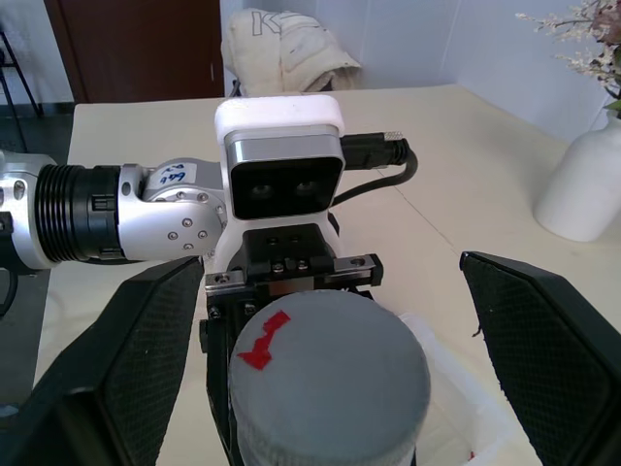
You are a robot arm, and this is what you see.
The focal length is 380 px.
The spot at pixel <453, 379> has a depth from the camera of 29.5 cm.
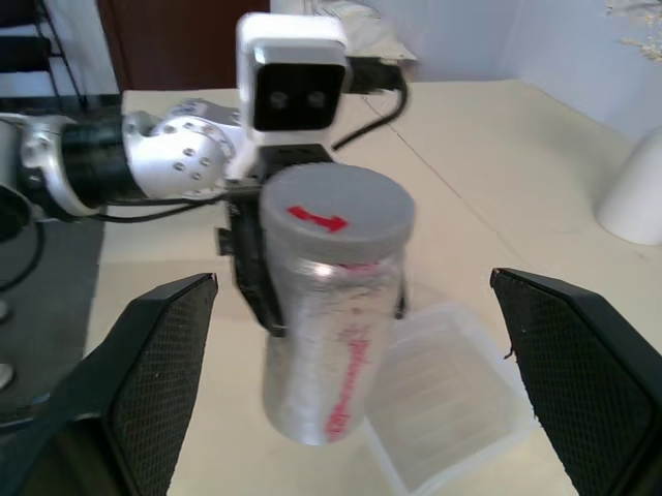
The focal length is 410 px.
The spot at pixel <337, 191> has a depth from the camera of 12.7 cm.
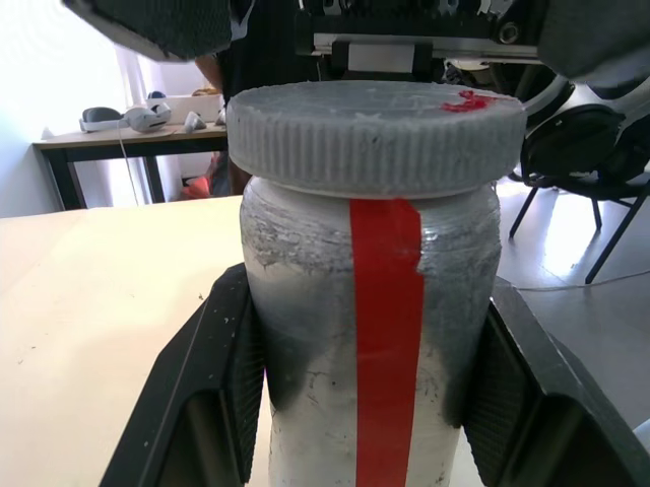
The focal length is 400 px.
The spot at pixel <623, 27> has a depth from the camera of 7.9 cm.
